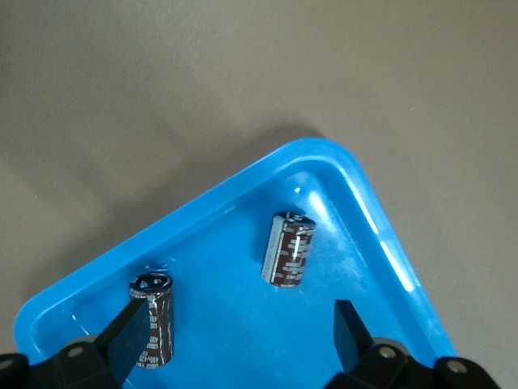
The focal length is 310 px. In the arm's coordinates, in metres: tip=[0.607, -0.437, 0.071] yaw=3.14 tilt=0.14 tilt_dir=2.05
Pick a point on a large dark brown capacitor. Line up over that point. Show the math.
Large dark brown capacitor: pixel (154, 287)
Spot straight below the gripper: (241, 261)
Error right in the image ≈ -0.060 m
Error up in the image ≈ -0.007 m
Image right, in the arm's axes = (cos(yaw), sin(yaw)) = (cos(3.14), sin(3.14)) = (-1.000, 0.002)
Image up, in the arm's axes = (-sin(yaw), cos(yaw)) = (-0.002, -1.000)
Move = error right × image right + error up × image up = -0.060 × (-1.000, 0.002) + (-0.007) × (-0.002, -1.000) = (0.060, 0.007) m
New position = tip + move = (0.607, -0.437) + (0.060, 0.007) = (0.667, -0.430) m
Length of the move = √(0.060² + 0.007²) = 0.060 m
Lined up before the move (within 0.02 m)? 0.060 ≥ 0.02, so no
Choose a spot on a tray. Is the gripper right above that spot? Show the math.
Tray: pixel (247, 332)
Spot straight below the gripper: (241, 261)
Error right in the image ≈ 0.002 m
Error up in the image ≈ -0.061 m
Image right, in the arm's axes = (cos(yaw), sin(yaw)) = (cos(3.14), sin(3.14)) = (-1.000, 0.002)
Image up, in the arm's axes = (-sin(yaw), cos(yaw)) = (-0.002, -1.000)
Move = error right × image right + error up × image up = 0.002 × (-1.000, 0.002) + (-0.061) × (-0.002, -1.000) = (-0.002, 0.061) m
New position = tip + move = (0.607, -0.437) + (-0.002, 0.061) = (0.605, -0.376) m
Length of the move = √((-0.002)² + 0.061²) = 0.061 m
Lined up (within 0.02 m)? 0.061 ≥ 0.02, so no
